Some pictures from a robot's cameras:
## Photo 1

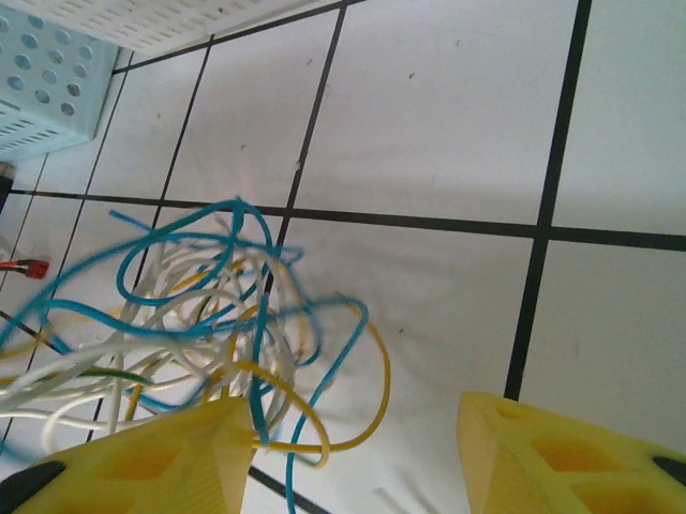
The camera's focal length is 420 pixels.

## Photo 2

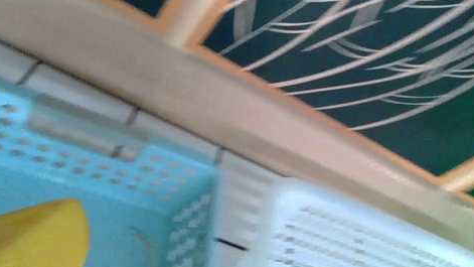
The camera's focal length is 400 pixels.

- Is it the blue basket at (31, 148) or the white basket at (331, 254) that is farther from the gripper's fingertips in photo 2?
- The white basket.
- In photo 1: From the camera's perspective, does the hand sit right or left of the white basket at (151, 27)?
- Right.
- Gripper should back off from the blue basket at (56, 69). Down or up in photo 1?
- Down.
